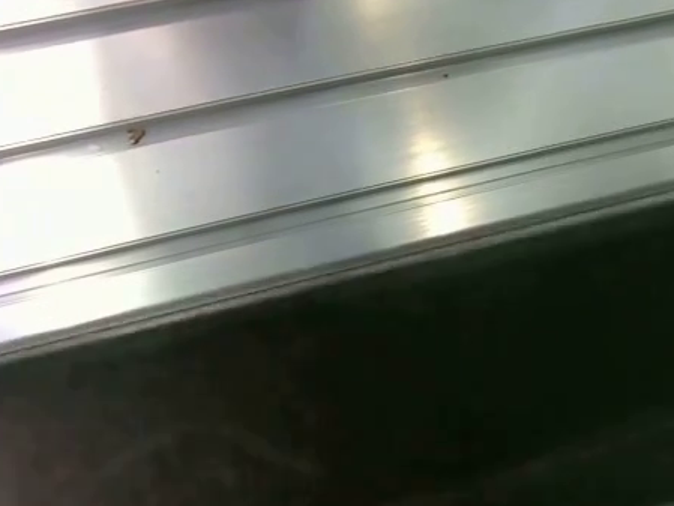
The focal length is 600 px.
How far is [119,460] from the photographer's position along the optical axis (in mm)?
158

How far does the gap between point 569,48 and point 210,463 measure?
188 millimetres

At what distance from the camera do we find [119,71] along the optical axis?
202 millimetres

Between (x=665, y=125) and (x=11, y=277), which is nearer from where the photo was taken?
(x=11, y=277)

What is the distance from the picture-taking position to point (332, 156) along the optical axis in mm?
204

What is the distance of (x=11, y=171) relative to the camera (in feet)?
0.623

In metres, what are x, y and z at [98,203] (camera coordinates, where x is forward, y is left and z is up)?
(0.191, 0.078, 0.016)

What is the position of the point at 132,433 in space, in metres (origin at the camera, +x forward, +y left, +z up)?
(0.159, 0.057, -0.050)

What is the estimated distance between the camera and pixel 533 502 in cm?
18.4

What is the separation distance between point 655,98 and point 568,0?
0.048 metres

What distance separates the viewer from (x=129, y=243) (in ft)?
0.620

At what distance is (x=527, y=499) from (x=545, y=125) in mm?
126

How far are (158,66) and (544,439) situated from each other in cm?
17.8

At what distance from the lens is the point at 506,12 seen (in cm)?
22.2

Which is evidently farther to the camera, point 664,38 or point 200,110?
point 664,38

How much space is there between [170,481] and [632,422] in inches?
5.92

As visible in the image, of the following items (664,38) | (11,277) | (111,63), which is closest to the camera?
(11,277)

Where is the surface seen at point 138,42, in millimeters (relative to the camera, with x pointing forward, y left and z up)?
(204, 68, 71)

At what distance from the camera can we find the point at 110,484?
0.156 metres

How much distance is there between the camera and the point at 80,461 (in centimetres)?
15.6

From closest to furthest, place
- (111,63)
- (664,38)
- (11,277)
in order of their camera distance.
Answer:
(11,277), (111,63), (664,38)

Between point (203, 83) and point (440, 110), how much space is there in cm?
8.2
